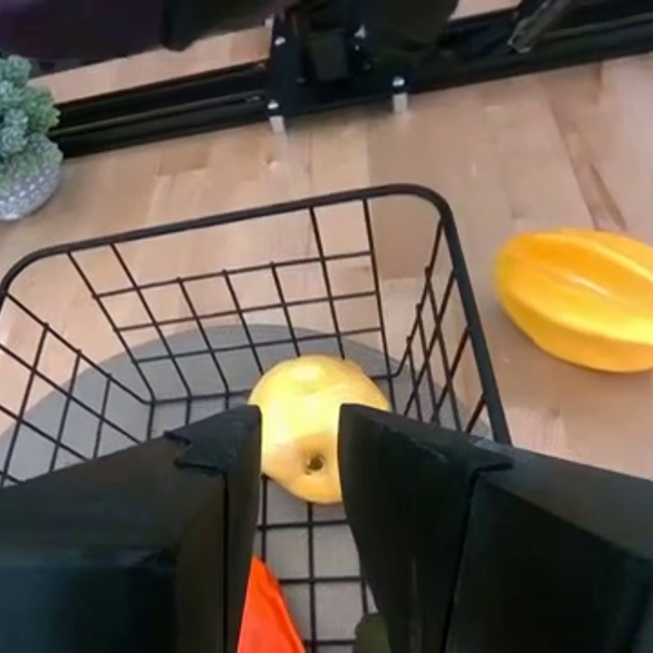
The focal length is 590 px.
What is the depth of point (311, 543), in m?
0.314
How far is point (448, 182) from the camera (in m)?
0.454
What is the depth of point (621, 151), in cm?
42.9
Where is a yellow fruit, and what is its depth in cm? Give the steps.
Pixel: (599, 296)
Opposite edges: (589, 367), (606, 232)
Apparent size = √((606 - 589)² + (367 - 232)²) = 136 px
Actual size ≈ 7.3 cm
Distance from the camera = focal length × actual size / apparent size = 590 × 7.3 / 136 = 31.7 cm
